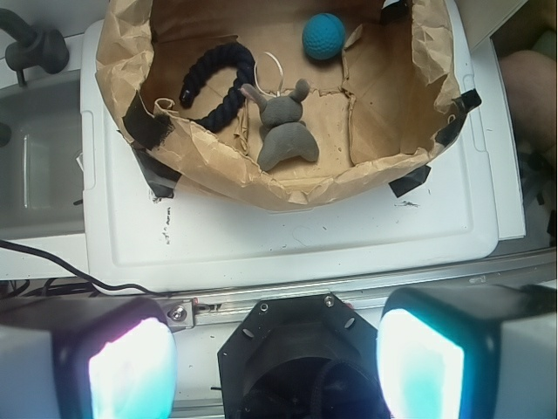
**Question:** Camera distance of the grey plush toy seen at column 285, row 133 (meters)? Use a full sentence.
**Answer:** The distance from the camera to the grey plush toy seen at column 285, row 133 is 0.250 meters.

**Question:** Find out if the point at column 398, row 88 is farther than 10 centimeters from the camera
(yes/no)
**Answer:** yes

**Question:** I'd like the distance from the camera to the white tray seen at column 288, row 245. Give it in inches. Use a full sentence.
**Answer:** The camera is separated from the white tray seen at column 288, row 245 by 10.9 inches.

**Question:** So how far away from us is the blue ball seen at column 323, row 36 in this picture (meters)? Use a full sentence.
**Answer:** From the lens, the blue ball seen at column 323, row 36 is about 0.252 meters away.

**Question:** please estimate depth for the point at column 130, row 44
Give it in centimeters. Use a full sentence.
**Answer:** From the lens, the point at column 130, row 44 is about 18.5 centimeters away.

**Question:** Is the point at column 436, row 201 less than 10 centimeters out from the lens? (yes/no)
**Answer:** no

